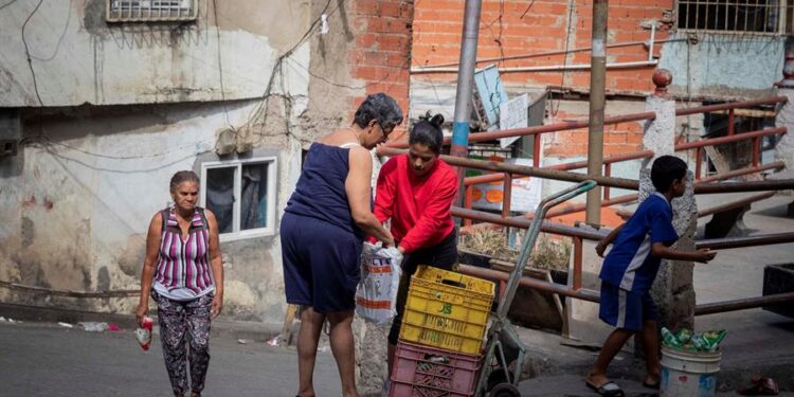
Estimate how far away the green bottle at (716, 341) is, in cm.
613.7
